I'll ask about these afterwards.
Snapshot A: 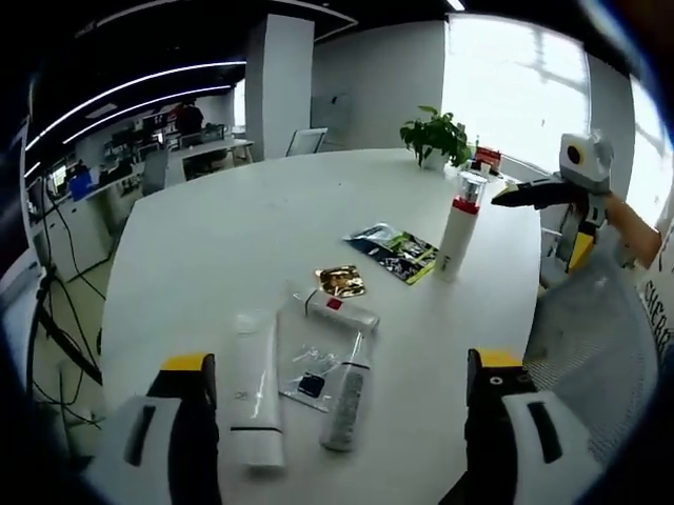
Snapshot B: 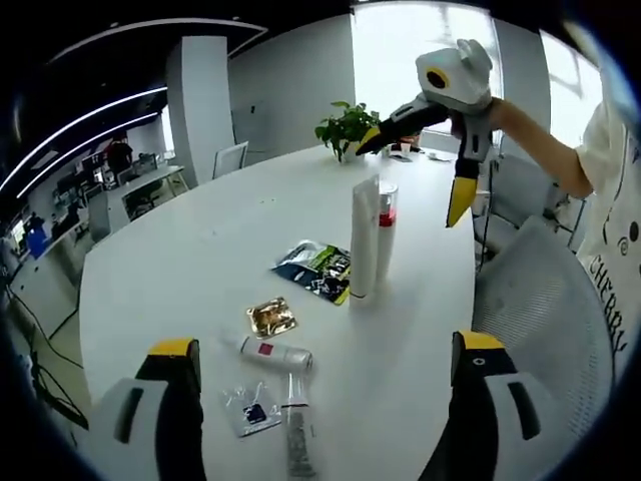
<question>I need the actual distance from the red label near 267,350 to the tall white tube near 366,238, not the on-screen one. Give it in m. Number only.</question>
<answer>0.171</answer>
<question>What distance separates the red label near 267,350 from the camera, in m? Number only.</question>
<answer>0.215</answer>
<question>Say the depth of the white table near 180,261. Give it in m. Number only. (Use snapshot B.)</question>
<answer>0.412</answer>
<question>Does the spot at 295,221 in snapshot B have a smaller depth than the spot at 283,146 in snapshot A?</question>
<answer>yes</answer>
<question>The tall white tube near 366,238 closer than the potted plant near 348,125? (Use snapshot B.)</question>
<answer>yes</answer>
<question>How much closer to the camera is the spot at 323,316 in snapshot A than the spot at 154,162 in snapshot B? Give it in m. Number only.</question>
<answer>2.294</answer>
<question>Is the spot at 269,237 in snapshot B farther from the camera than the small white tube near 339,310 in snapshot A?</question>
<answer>yes</answer>
